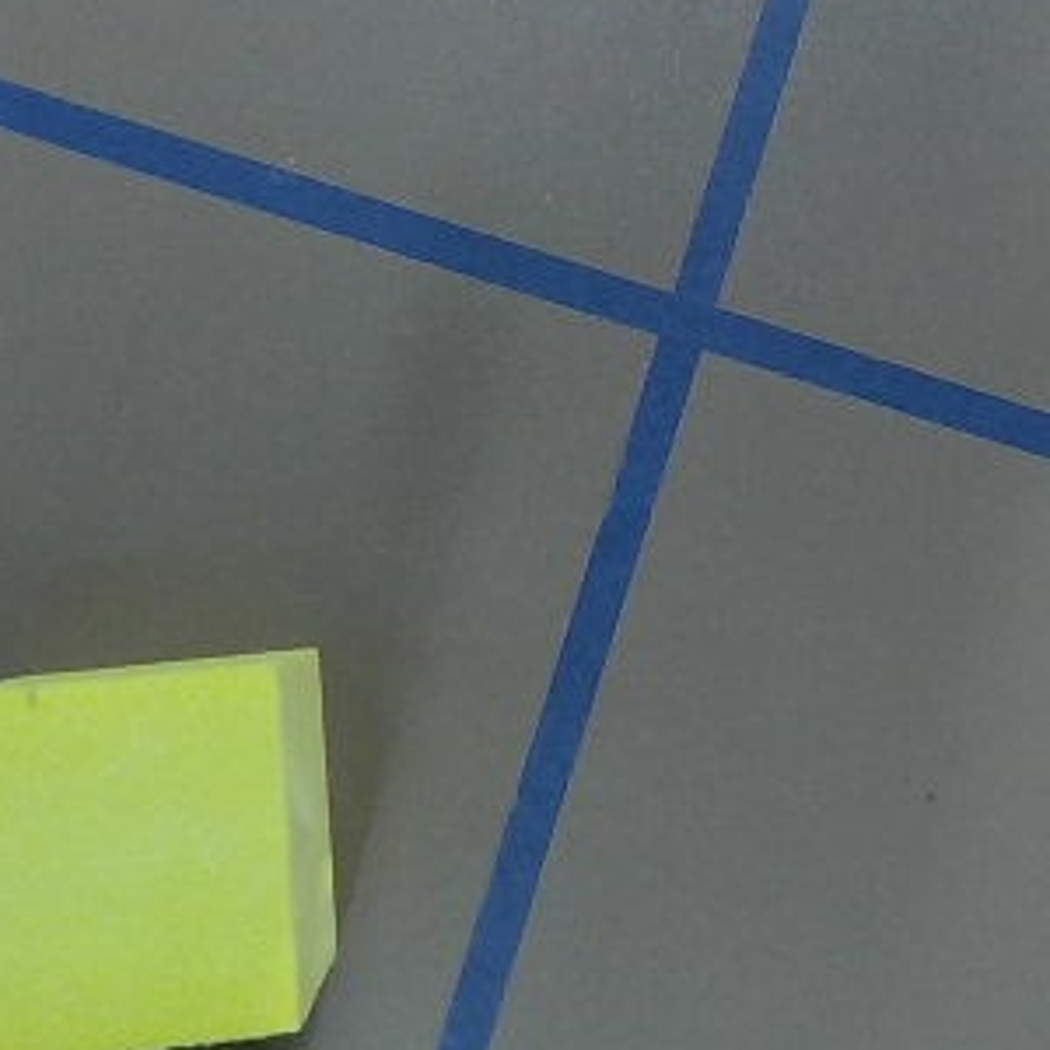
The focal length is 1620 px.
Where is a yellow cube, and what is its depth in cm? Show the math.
Pixel: (127, 845)
Opposite edges: (107, 670), (140, 1047)
Apparent span = √((140 - 107)² + (1047 - 670)²) = 378 px
Real span ≈ 6.2 cm
Depth = focal length · real span / apparent span = 1620 · 6.2 / 378 = 26.6 cm
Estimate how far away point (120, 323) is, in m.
0.340
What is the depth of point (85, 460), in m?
0.336
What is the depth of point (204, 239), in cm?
34.5
